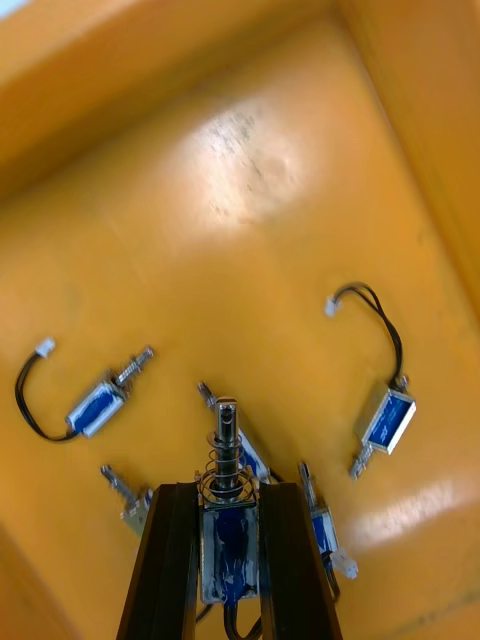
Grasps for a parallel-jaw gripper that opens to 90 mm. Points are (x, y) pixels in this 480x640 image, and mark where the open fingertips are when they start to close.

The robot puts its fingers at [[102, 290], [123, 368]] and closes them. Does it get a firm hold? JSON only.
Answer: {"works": false, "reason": "finger_hits_object"}

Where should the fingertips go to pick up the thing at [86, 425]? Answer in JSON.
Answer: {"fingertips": [[88, 359], [144, 411]]}

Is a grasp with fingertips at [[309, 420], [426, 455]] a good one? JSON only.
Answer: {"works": true}

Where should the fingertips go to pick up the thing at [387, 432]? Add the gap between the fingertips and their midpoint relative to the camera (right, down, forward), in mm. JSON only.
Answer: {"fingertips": [[338, 412], [406, 441]], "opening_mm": 39, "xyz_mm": [72, 58, 197]}

